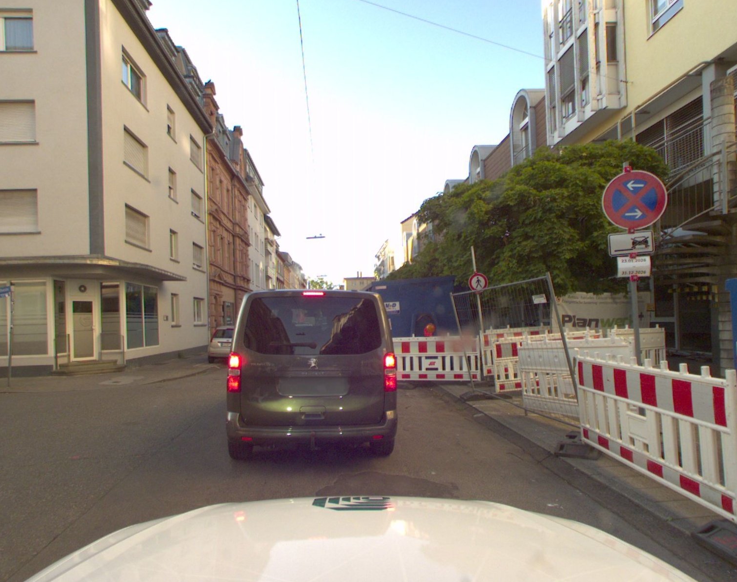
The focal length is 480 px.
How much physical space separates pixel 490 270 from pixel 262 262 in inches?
1564

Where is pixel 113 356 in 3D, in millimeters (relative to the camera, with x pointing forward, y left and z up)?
(15398, 8586, -2177)

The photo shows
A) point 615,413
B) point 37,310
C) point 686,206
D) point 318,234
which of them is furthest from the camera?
point 318,234

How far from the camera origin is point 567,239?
968 centimetres

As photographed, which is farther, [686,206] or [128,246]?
[128,246]

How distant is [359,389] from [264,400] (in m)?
0.98

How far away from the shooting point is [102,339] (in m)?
15.4

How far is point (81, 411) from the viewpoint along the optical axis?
321 inches

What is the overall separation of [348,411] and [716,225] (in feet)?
26.0

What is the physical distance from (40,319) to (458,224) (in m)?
12.6

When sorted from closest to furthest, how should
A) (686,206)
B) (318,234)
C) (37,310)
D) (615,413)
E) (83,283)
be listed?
1. (615,413)
2. (686,206)
3. (37,310)
4. (83,283)
5. (318,234)

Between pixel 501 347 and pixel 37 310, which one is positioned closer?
pixel 501 347

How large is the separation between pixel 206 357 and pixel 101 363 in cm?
619

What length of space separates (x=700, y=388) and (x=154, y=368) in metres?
16.1

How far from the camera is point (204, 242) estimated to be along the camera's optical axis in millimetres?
26022

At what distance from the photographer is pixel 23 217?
555 inches

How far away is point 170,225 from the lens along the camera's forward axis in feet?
67.4

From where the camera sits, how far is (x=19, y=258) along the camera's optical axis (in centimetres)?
1384

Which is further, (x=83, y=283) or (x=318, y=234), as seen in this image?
(x=318, y=234)

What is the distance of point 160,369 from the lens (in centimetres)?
1567

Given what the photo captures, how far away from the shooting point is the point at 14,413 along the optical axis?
8029 millimetres

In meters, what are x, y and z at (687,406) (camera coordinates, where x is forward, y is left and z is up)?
(3.52, -2.29, -0.83)

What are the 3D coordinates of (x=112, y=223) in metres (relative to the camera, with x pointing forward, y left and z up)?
(15.06, 8.32, 2.15)
